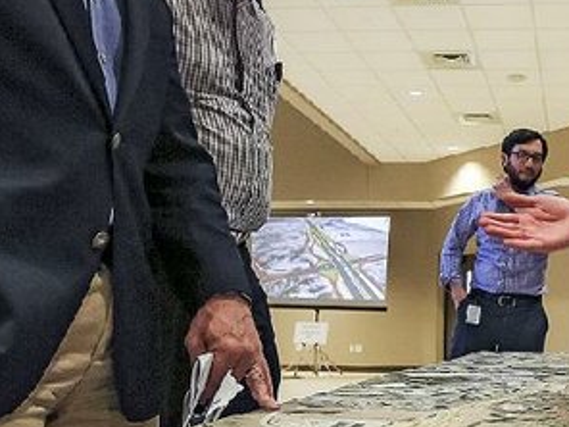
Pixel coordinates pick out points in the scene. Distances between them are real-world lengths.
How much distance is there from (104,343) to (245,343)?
18 cm

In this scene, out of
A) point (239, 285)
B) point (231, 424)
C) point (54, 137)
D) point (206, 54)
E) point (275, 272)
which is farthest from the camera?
point (275, 272)

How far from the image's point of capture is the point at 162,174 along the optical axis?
1.35 m

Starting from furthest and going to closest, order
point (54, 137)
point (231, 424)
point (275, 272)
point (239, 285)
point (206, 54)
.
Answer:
point (275, 272)
point (206, 54)
point (239, 285)
point (54, 137)
point (231, 424)

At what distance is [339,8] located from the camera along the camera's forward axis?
5.98 meters

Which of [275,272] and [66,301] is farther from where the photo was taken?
[275,272]

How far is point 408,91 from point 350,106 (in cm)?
81

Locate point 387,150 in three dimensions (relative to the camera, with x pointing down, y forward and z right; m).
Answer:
(-0.75, 11.61, 1.24)

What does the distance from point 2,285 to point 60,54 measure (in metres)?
0.27

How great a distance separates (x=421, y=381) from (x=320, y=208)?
439 inches

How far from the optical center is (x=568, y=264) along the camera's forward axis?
10.4m

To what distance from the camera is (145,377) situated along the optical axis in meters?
1.17

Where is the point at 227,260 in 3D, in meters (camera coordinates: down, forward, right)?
(0.06, 1.32, -0.07)

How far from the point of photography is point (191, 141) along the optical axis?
138 centimetres

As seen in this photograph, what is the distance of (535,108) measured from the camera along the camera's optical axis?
8.86 metres

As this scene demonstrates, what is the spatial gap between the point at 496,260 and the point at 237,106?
75.1 inches

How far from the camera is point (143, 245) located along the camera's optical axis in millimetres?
1209

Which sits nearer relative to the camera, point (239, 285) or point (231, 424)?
point (231, 424)

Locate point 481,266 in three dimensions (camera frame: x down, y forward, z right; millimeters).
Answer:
(197, 3515, 725)

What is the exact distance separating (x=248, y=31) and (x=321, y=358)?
1094 cm

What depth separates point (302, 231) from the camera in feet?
40.8

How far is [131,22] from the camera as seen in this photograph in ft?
4.25

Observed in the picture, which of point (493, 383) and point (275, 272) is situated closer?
point (493, 383)
